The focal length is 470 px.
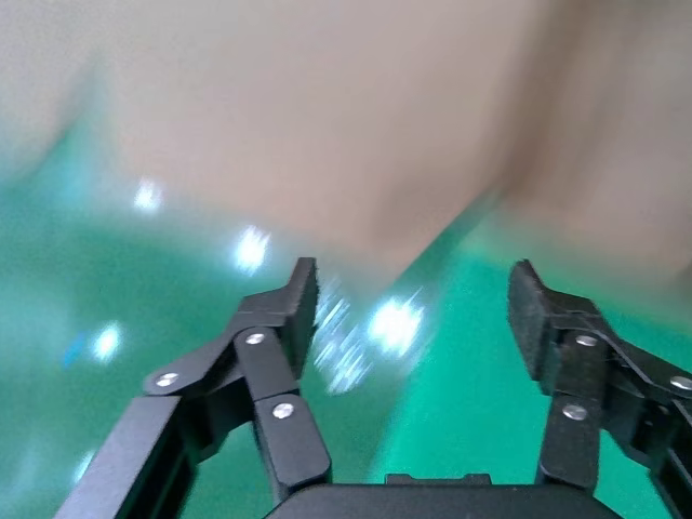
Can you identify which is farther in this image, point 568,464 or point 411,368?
point 411,368

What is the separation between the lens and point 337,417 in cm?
32.9

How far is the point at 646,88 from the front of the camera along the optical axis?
0.204 meters

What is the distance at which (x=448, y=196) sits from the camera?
0.897ft

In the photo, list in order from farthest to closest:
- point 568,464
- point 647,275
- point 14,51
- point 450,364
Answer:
1. point 14,51
2. point 450,364
3. point 647,275
4. point 568,464

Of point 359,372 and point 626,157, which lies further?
point 359,372

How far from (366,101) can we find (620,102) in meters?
0.145

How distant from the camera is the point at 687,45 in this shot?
193mm

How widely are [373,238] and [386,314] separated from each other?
0.051m

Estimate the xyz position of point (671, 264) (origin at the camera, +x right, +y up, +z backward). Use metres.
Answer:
(0.147, -0.002, -0.199)

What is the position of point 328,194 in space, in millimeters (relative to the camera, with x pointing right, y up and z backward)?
(-11, 46, -333)

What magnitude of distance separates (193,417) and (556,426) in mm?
75

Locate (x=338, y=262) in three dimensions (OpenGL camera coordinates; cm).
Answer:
(-0.4, -0.2, -33.3)

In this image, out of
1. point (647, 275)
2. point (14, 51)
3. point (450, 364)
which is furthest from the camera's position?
point (14, 51)

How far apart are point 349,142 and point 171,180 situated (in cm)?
19.1

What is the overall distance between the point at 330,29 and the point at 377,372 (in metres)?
0.218

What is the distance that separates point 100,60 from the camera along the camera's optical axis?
1.360ft

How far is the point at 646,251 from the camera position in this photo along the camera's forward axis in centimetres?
20.6

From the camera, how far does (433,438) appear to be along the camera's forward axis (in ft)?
0.894

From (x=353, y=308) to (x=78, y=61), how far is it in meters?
0.331

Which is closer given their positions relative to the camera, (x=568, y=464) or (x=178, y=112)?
(x=568, y=464)

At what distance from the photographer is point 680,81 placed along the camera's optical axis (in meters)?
0.195

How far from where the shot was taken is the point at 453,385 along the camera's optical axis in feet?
0.879
